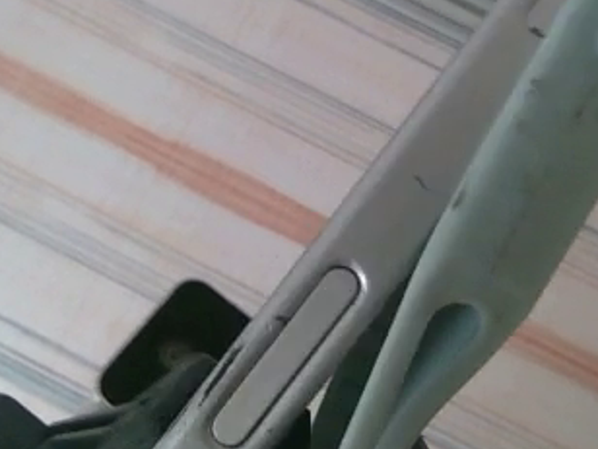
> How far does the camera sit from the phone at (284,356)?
roughly 70 millimetres
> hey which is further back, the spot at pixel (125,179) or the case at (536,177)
the spot at pixel (125,179)
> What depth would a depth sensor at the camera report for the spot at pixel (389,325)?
roughly 69 millimetres
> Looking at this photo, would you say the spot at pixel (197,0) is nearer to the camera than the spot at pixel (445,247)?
no
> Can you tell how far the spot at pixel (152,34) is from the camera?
roughly 722 millimetres
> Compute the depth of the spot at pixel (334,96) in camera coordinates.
roughly 715 millimetres
